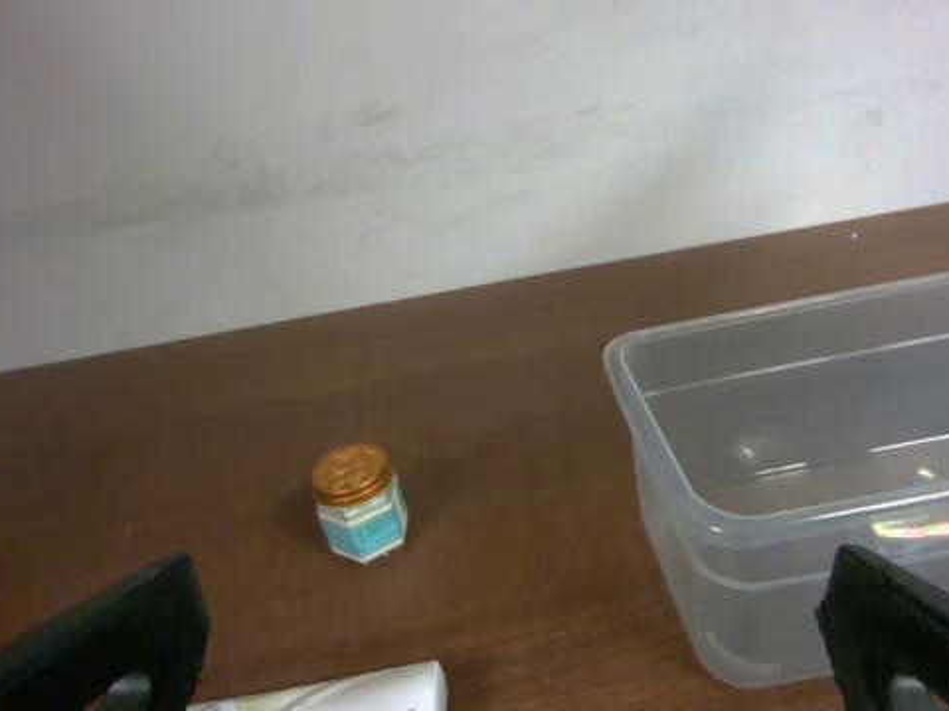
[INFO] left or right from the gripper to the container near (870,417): Right.
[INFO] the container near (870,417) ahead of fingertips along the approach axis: 22 cm.
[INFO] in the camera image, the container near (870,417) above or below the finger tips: Above.
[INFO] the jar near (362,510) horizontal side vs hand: Left.
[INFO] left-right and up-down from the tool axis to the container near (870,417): Right 19 cm, down 11 cm.
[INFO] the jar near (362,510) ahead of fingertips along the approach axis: 18 cm.
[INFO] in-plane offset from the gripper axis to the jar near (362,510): Left 8 cm, down 13 cm.
